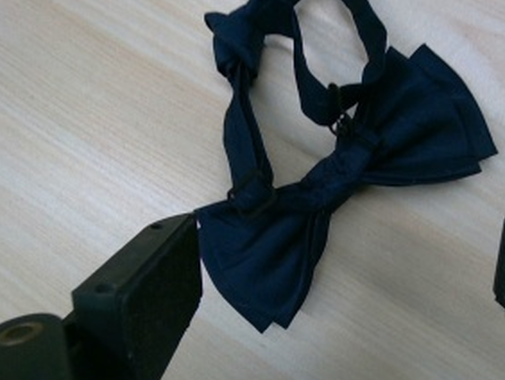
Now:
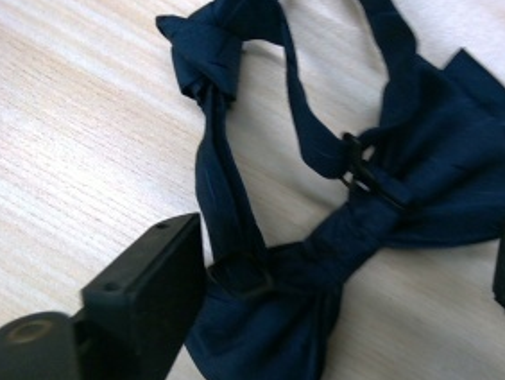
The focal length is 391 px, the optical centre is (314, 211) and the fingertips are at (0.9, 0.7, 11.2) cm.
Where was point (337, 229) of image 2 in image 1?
[326, 165]
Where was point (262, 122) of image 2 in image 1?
[275, 96]
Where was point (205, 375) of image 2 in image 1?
[219, 289]
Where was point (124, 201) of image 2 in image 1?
[166, 154]
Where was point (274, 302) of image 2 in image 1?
[277, 224]
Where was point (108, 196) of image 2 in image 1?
[154, 149]
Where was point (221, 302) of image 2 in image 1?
[233, 227]
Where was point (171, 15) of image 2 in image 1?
[215, 12]
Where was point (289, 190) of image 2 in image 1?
[292, 147]
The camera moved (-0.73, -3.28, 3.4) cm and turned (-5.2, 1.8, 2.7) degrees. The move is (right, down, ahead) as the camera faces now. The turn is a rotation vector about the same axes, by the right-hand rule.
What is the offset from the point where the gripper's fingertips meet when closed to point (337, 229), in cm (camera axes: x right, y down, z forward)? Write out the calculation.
Match in image 1: (326, 165)
Lens distortion: small
Corrected for the turn = (326, 165) rotated by (5.2, -1.8, -2.7) degrees = (311, 128)
Shift in y = 128 − 229 = -101 px
Pixels from centre = 128 − 211 = -83 px
Depth = (focal length × move down − pixels from centre × move ahead) / shift = (391 × (-3.28) − (-83) × 3.4) / (-101) = (-1282.48 − (-282.2)) / (-101) = -1000.28 / (-101) = 9.9 cm
Right of the camera = (x − centre x) × depth / focal length = (337 − 314) × 9.9 / 391 = 0.6 cm
Down from the camera = (y − centre y) × depth / focal length = (229 − 211) × 9.9 / 391 = 0.5 cm
From the fingertips = (right, down, depth) − fingertips = (0.6, 0.5, 9.9) − (0.9, 0.7, 11.2) = (-0.3, -0.2, -1.3) cm
Is that point where the fingertips would close? yes
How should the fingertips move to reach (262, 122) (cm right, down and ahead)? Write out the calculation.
Match in image 1: (275, 96)
Lens distortion: small
Corrected for the turn = (275, 96) rotated by (5.2, -1.8, -2.7) degrees = (255, 58)
Shift in y = 58 − 122 = -64 px
Pixels from centre = 58 − 211 = -153 px
Depth = (focal length × move down − pixels from centre × move ahead) / shift = (391 × (-3.28) − (-153) × 3.4) / (-64) = (-1282.48 − (-520.2)) / (-64) = -762.28 / (-64) = 11.9 cm
Right of the camera = (x − centre x) × depth / focal length = (262 − 314) × 11.9 / 391 = -1.6 cm
Down from the camera = (y − centre y) × depth / focal length = (122 − 211) × 11.9 / 391 = -2.7 cm
From the fingertips = (right, down, depth) − fingertips = (-1.6, -2.7, 11.9) − (0.9, 0.7, 11.2) = (-2.5, -3.4, 0.7) cm
Is that point where the fingertips would close? no
